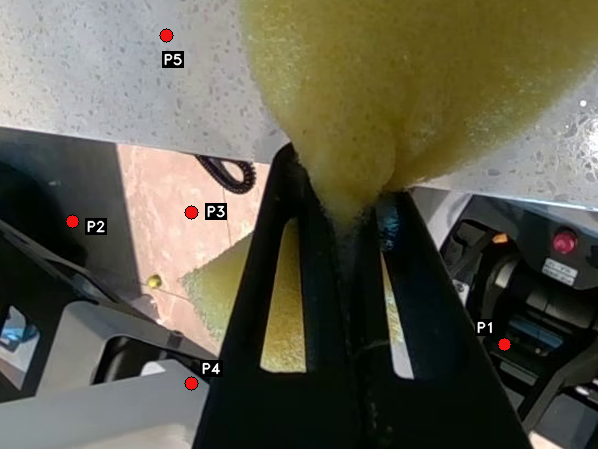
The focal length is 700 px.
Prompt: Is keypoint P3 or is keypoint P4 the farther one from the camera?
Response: That would be keypoint P3.

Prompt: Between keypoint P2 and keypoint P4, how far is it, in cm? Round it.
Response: Just about 182 cm.

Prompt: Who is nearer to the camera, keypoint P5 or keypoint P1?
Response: Keypoint P5 is closer.

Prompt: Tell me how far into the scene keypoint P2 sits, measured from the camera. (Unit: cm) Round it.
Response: That's 217 cm.

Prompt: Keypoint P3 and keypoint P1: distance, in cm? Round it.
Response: ~99 cm

